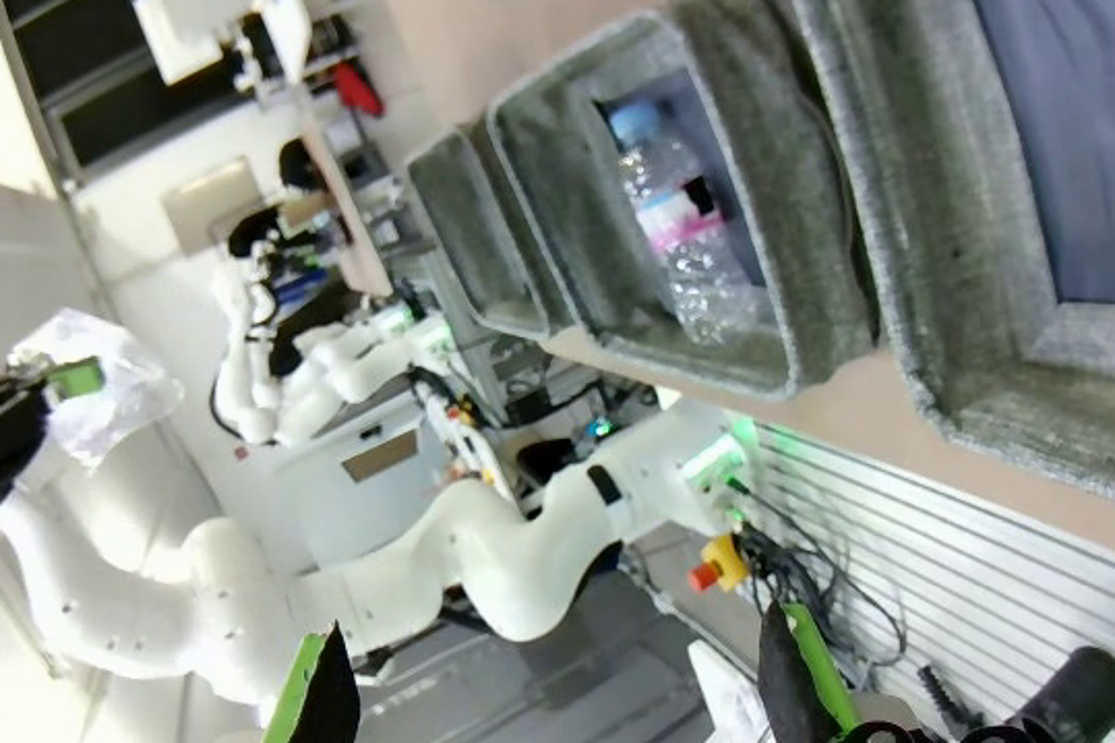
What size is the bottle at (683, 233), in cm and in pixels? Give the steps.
True span ≈ 17.5 cm
Edges: (628, 106), (729, 340)
Apparent span = √((729 − 628)² + (340 − 106)²) = 255 px
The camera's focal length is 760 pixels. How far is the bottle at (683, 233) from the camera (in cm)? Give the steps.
Distance = focal length × true span ÷ apparent span = 760 × 17.5 ÷ 255 = 52.2 cm
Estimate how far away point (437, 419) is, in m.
2.758
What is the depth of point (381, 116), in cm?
472.2
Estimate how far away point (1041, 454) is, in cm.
22.7
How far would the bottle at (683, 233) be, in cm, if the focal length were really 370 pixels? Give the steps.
Distance = focal length × true span ÷ apparent span = 370 × 17.5 ÷ 255 = 25.4 cm
